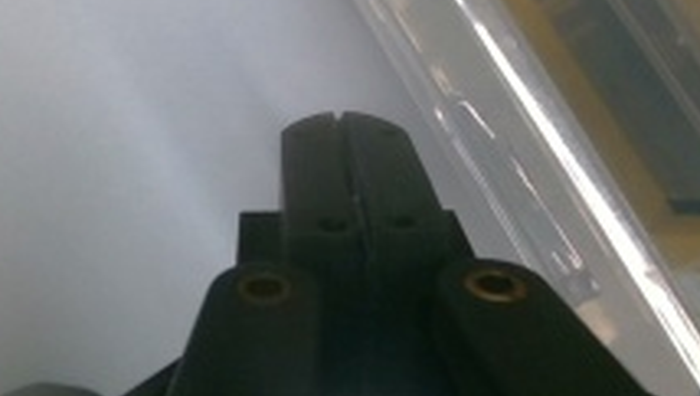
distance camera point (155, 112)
Estimated at 287 millimeters.
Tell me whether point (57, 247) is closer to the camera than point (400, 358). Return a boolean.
False
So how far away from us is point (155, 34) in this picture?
The camera is 288 millimeters from point (155, 34).
